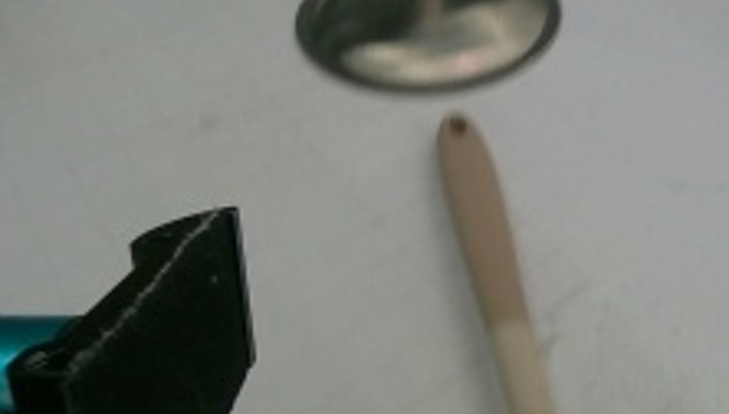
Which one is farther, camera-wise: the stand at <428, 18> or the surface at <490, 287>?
The stand at <428, 18>.
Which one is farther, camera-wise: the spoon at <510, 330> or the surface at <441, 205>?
The surface at <441, 205>.
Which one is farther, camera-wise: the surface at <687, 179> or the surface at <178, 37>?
The surface at <178, 37>.
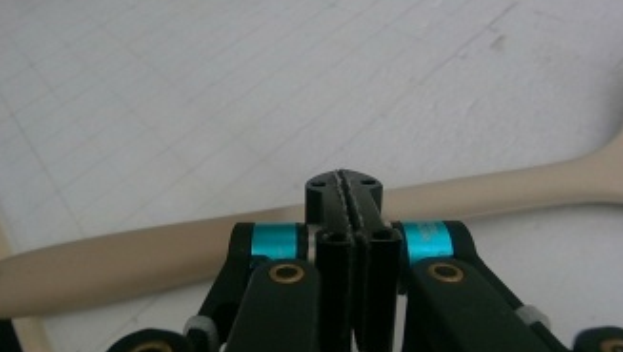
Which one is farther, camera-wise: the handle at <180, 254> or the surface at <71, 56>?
The surface at <71, 56>.
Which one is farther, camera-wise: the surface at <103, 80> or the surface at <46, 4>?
The surface at <46, 4>.
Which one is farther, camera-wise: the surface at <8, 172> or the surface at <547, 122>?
The surface at <8, 172>.
